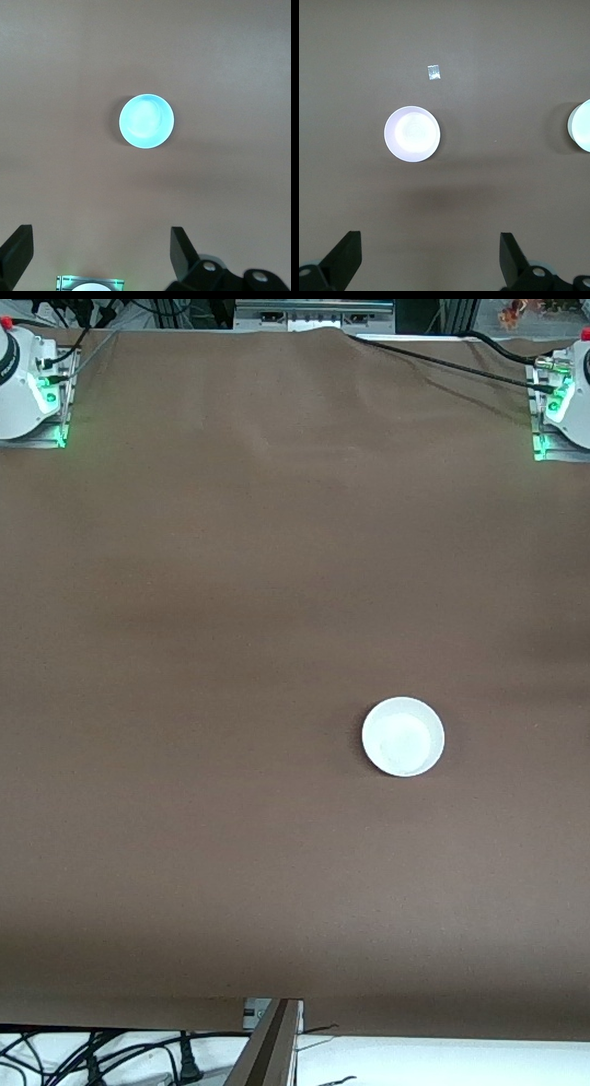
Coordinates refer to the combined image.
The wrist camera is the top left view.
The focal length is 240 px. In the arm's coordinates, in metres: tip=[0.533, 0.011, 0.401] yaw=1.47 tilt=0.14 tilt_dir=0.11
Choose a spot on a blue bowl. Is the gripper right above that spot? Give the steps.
Blue bowl: at (146, 120)
Where the gripper would land: (107, 128)
Gap right in the image ≈ 0.091 m
Gap up in the image ≈ 0.019 m
Image right, in the arm's axes = (cos(yaw), sin(yaw)) = (cos(1.47), sin(1.47)) = (0.101, 0.995)
Image up, in the arm's axes = (-sin(yaw), cos(yaw)) = (-0.995, 0.101)
Move = gap right × image right + gap up × image up = 0.091 × (0.101, 0.995) + 0.019 × (-0.995, 0.101) = (-0.010, 0.092) m
Target = tip + move = (0.533, 0.011) + (-0.010, 0.092) = (0.523, 0.103) m
Distance to move = √((-0.010)² + 0.092²) = 0.093 m
Lined up (within 0.02 m)? 0.093 ≥ 0.02, so no
